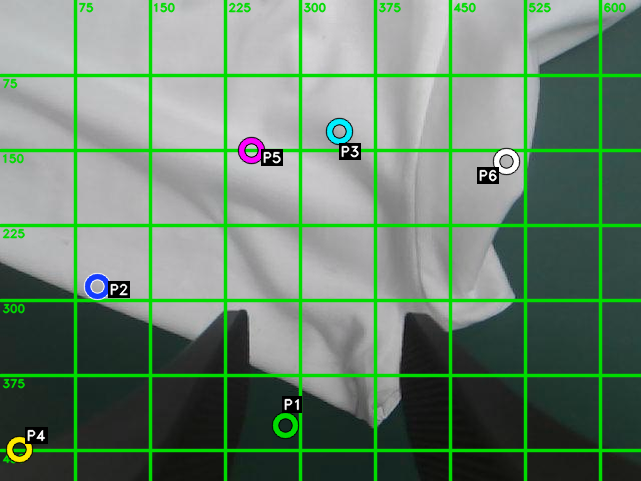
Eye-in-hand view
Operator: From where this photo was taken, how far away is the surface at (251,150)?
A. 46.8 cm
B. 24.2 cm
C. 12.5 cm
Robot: B
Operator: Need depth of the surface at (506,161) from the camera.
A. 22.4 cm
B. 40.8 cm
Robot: A
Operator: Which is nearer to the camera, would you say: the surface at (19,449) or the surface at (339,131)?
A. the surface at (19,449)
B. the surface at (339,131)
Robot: B
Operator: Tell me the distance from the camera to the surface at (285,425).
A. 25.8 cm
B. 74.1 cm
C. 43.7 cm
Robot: A
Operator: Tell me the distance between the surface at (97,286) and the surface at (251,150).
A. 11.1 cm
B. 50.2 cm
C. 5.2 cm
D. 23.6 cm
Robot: A
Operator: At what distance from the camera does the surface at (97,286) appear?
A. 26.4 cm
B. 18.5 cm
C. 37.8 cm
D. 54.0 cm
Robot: A
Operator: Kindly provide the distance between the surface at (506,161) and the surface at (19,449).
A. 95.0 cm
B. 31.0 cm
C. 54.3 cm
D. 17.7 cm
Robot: B
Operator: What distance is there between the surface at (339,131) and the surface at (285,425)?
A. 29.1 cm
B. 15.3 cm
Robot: B
